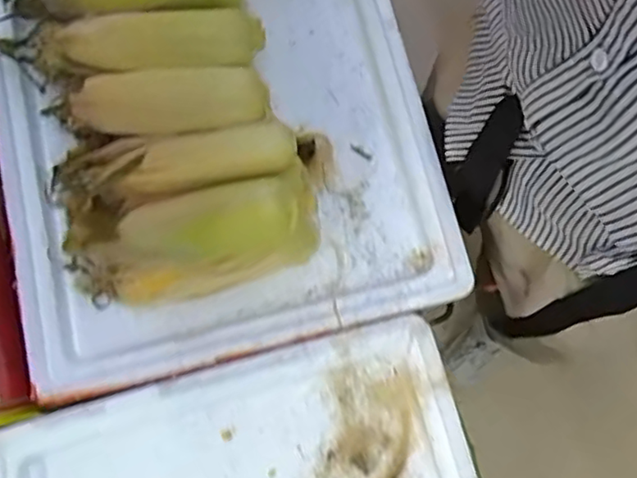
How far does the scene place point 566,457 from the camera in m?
1.354

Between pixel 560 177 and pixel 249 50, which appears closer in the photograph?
pixel 560 177

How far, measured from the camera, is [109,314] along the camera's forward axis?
2.201 feet

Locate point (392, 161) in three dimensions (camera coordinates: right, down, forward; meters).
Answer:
(0.079, -0.083, 0.675)

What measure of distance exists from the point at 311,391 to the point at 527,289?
23.5 cm

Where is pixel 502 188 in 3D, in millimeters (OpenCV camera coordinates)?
(158, -43, 543)

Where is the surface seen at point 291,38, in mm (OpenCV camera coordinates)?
(-31, -228, 711)

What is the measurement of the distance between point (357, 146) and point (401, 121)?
0.176 ft

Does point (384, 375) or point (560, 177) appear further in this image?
point (384, 375)

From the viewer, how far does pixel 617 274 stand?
0.494 metres

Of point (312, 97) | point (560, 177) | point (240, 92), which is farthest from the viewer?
point (312, 97)

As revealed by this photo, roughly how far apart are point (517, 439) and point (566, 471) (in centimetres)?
11.8

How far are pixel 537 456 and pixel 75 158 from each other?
1135 mm

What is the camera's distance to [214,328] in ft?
2.154

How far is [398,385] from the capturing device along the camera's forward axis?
25.06 inches

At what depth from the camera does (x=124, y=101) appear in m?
0.622

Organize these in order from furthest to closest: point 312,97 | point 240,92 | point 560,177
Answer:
point 312,97, point 240,92, point 560,177

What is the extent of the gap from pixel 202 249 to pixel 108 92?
0.181 meters

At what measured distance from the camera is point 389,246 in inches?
26.24

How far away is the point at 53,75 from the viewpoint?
0.634 metres

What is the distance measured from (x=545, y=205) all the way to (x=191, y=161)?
0.325 m

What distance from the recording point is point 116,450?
63.1 cm

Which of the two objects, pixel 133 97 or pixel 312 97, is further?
pixel 312 97
